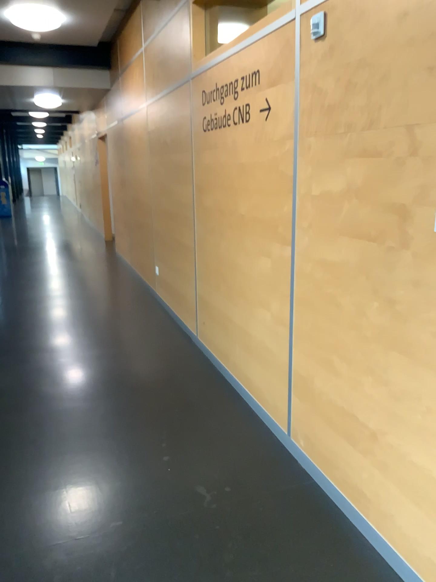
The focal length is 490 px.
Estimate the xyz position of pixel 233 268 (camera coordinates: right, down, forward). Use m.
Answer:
(0.11, -0.10, 3.08)

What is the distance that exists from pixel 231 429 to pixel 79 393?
1099mm

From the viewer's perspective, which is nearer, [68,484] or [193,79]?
[68,484]

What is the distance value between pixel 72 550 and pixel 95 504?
0.87 feet

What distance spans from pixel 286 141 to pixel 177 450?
164 centimetres

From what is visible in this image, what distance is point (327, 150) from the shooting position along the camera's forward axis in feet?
6.42

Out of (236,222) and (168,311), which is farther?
(168,311)

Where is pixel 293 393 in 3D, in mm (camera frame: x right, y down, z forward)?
(382, 547, 2447)

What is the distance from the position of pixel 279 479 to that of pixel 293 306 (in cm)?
82

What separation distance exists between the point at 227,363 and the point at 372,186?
1978mm

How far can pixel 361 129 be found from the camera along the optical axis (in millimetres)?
1730

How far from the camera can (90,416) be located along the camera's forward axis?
2.90m

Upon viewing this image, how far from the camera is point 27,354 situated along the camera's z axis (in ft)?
12.8

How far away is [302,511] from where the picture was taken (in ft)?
6.80

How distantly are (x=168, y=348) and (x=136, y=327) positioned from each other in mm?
594

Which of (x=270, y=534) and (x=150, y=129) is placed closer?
(x=270, y=534)

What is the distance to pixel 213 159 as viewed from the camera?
325 cm

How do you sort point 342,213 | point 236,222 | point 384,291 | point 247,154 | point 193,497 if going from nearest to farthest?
1. point 384,291
2. point 342,213
3. point 193,497
4. point 247,154
5. point 236,222

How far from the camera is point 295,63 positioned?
2.12 meters

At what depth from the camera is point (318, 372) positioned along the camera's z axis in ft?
7.17

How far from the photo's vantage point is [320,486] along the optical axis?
87.0 inches

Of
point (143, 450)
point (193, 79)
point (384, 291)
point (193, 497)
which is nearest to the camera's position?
point (384, 291)

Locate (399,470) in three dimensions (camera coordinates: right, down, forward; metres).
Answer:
(0.63, 0.64, 1.68)
